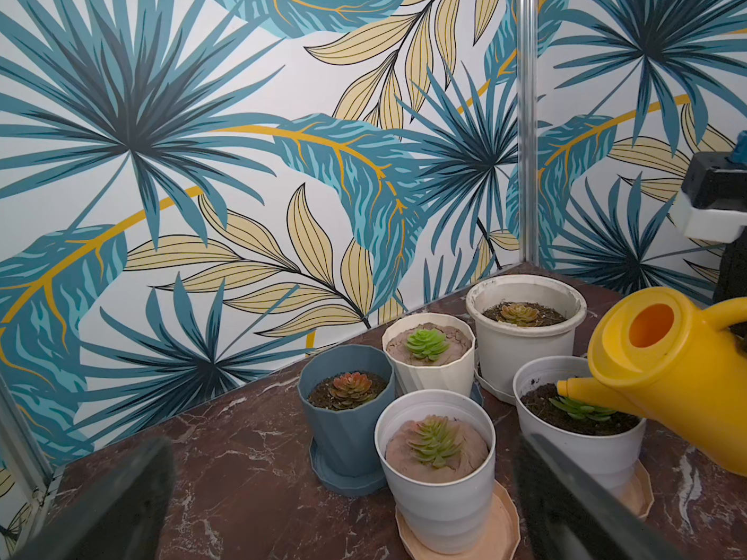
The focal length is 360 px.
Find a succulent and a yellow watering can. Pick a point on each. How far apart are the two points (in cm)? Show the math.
Succulent: pixel (436, 444), depth ≈ 39.7 cm
Yellow watering can: pixel (674, 373), depth ≈ 26.7 cm
Gap in the image plane ≈ 18.5 cm
Depth gap = 39.7 - 26.7 = 13.0 cm
Straight-line distance = √(gap in the image plane² + depth gap²) = √(18.5² + 13.0²) = 22.6 cm
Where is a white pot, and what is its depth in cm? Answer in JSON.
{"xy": [444, 510], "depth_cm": 34.9}
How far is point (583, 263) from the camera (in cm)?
91.7
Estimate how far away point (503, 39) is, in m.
0.874
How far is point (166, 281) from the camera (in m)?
0.652
